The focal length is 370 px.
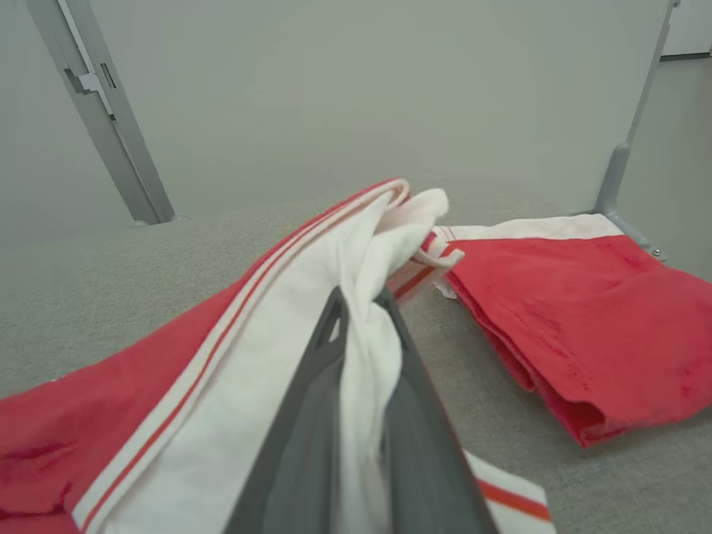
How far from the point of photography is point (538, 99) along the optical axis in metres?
0.692

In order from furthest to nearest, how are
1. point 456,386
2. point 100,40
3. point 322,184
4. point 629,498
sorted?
point 322,184, point 100,40, point 456,386, point 629,498

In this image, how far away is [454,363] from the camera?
0.709 feet

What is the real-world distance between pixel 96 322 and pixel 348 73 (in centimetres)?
53.2

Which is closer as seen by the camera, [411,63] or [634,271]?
[634,271]

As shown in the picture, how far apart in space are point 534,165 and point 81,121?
0.841m

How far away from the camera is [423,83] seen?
25.08 inches

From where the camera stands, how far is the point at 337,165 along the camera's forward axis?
0.688 meters

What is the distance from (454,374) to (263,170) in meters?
0.564

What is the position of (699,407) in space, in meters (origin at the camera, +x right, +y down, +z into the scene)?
(0.144, 0.059, 0.151)

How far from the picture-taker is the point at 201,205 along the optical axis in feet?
2.242

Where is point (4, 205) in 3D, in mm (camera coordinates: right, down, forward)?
(-617, -107, 607)

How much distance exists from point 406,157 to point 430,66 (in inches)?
6.26

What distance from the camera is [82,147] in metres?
0.588

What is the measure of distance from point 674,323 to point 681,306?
0.051 ft

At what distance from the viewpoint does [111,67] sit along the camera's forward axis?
536mm

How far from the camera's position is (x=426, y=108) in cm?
66.1

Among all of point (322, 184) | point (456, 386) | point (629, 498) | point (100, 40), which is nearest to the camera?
point (629, 498)

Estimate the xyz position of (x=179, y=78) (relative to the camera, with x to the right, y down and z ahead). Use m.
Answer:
(-0.280, -0.298, 0.563)

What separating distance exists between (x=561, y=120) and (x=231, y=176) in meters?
0.650

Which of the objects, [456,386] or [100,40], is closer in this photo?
[456,386]

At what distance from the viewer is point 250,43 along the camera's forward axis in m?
0.554
